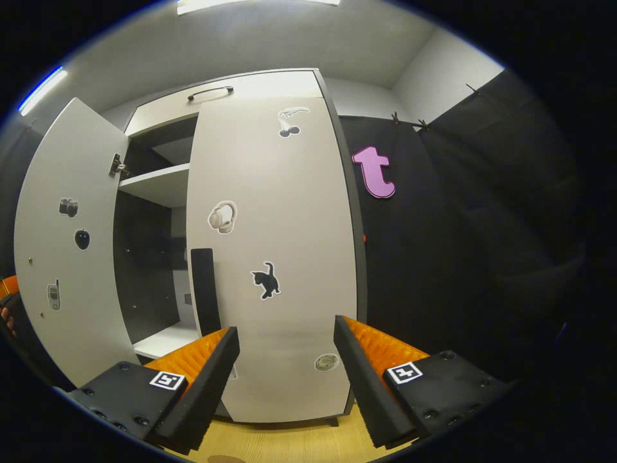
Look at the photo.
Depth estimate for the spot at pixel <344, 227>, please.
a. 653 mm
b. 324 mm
b. 324 mm
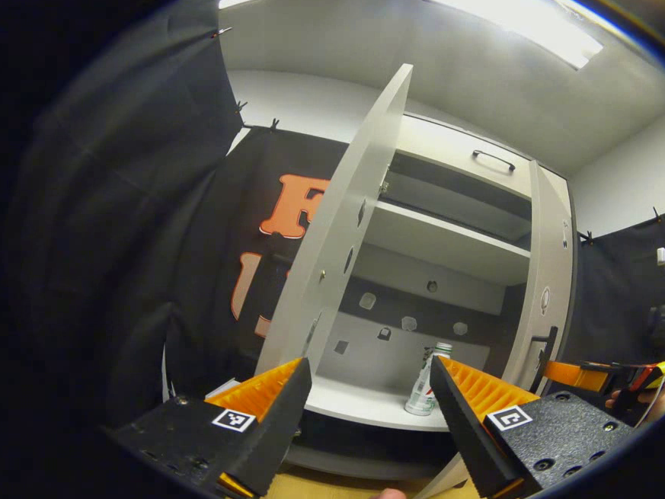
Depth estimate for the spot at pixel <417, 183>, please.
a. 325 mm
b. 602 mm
b. 602 mm
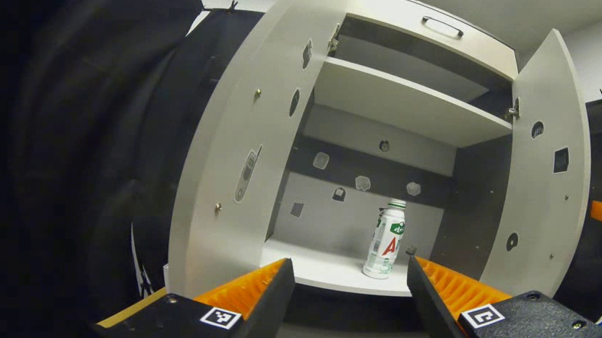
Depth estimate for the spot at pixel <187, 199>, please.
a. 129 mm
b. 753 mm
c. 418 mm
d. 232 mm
a. 129 mm
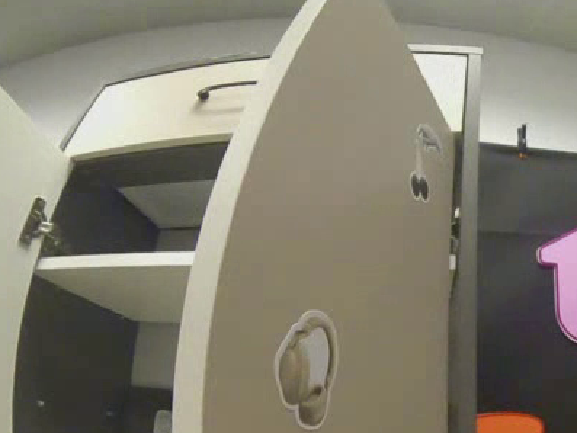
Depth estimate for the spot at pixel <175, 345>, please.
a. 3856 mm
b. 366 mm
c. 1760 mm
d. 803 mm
d. 803 mm
